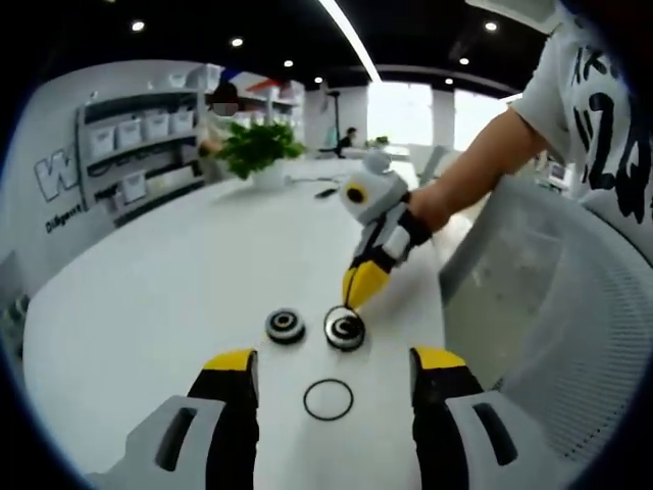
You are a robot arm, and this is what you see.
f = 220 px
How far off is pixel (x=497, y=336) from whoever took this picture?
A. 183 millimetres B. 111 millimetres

A

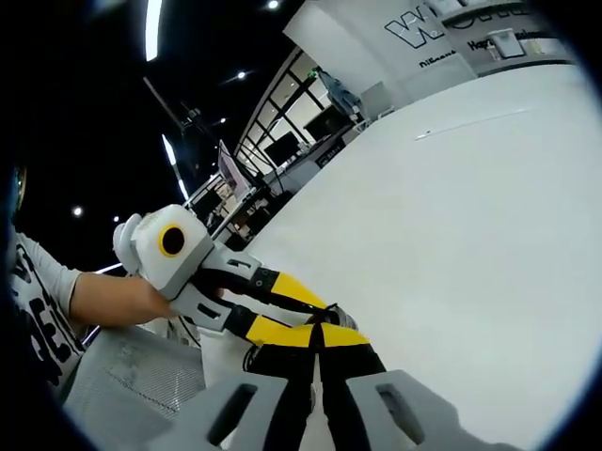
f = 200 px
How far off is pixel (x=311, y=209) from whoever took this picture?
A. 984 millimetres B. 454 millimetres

B

